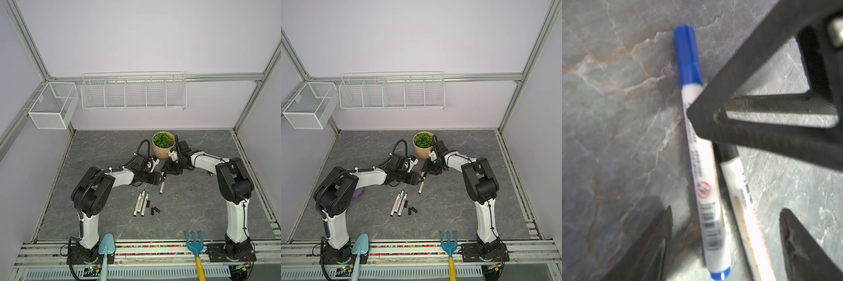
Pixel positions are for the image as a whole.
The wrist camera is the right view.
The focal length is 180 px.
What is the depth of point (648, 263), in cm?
7.0
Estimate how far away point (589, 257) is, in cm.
8.1
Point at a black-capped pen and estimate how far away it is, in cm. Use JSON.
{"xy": [736, 180], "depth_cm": 11.0}
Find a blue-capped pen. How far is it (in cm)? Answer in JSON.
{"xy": [703, 172], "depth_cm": 10.2}
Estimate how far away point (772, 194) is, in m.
0.142
